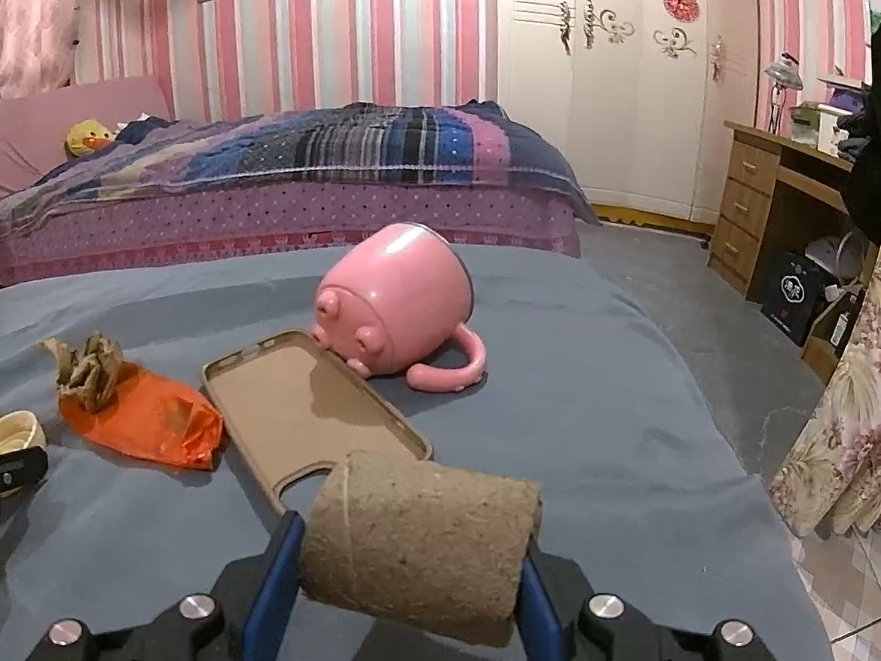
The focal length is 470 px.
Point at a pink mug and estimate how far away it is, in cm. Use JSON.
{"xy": [395, 298], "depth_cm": 23.7}
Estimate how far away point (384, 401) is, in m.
0.23
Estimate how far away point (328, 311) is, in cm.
24.3
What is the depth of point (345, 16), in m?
2.18
